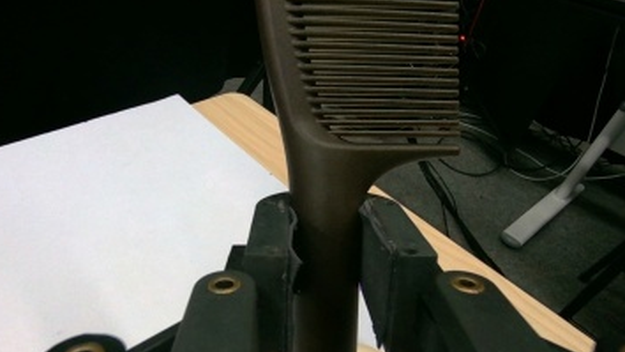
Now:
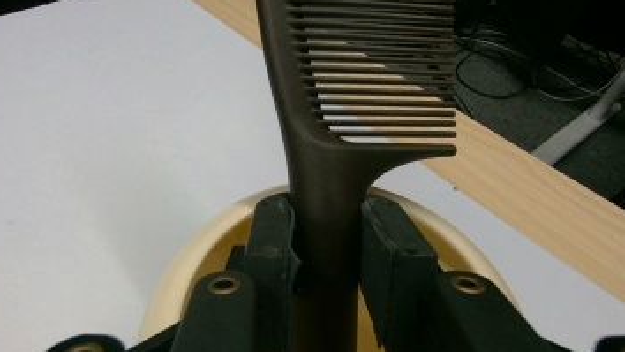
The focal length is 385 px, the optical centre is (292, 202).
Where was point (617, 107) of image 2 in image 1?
[580, 187]
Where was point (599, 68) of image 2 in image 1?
[563, 150]
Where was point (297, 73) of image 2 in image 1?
moved
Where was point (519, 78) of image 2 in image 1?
[493, 158]
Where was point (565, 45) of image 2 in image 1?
[532, 128]
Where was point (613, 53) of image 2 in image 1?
[573, 139]
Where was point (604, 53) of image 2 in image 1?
[565, 138]
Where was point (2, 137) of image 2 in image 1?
[46, 249]
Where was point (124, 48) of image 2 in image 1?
[149, 165]
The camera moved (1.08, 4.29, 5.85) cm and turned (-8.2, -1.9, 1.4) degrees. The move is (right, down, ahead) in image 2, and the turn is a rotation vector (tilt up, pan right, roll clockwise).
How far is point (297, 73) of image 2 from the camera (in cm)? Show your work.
Match in image 1: it moved, so can't triangulate
Depth by eye: about 8.0 cm
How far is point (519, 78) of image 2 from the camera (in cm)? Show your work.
Match in image 1: (493, 158)
Lens distortion: small
Without the rotation = (493, 158) rotated by (8.2, 1.9, -1.4) degrees = (514, 94)
Disparity in y = 94 - 78 = 16 px
Pixels from centre = 94 - 202 = -108 px
Depth = (focal length * move down - pixels from centre * move ahead) / disparity = (385 * 4.29 - (-108) * 5.85) / 16 = (1651.65 - (-631.8)) / 16 = 2283.45 / 16 = 142.7 cm
